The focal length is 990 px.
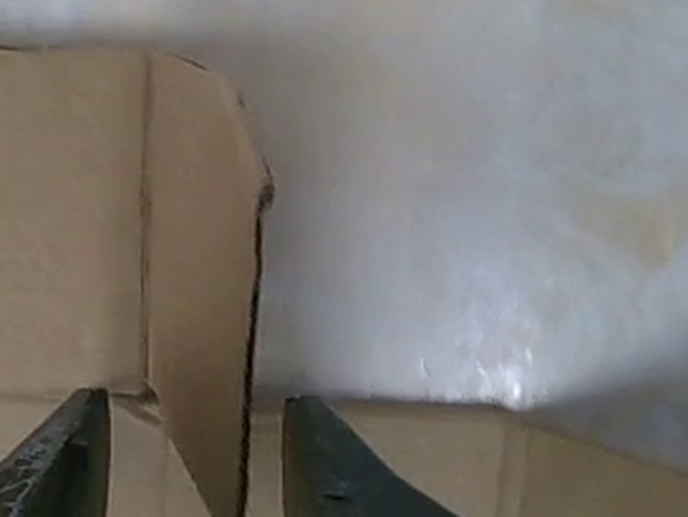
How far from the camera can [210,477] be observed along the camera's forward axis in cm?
17.4

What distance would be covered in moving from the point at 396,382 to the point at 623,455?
4.3 centimetres

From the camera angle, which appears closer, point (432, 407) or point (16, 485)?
point (16, 485)

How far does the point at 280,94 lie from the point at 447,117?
0.03 meters

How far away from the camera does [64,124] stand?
16.3cm

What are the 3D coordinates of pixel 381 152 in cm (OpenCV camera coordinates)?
(0.6, -1.8, 17.0)

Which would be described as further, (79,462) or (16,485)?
(79,462)

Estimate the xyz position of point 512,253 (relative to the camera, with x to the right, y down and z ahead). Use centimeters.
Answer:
(2.8, -0.1, 17.5)

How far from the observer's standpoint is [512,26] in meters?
0.17

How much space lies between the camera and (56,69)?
6.37 inches

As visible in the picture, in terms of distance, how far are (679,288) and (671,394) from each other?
0.75 inches

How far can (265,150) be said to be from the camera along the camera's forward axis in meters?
0.17

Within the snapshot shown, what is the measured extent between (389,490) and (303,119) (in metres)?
0.08

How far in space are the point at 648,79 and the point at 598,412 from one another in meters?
0.06

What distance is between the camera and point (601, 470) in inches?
7.23

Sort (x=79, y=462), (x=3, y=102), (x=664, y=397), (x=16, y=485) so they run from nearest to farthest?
(x=16, y=485), (x=79, y=462), (x=3, y=102), (x=664, y=397)

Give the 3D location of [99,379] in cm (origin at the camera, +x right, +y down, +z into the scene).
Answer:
(-4.3, 2.2, 17.1)

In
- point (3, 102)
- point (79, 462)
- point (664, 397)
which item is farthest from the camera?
point (664, 397)

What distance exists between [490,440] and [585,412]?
0.02 meters

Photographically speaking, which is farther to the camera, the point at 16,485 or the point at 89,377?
the point at 89,377

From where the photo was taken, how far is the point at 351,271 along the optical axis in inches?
6.84

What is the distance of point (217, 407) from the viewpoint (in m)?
0.17

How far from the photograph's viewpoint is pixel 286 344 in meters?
0.17
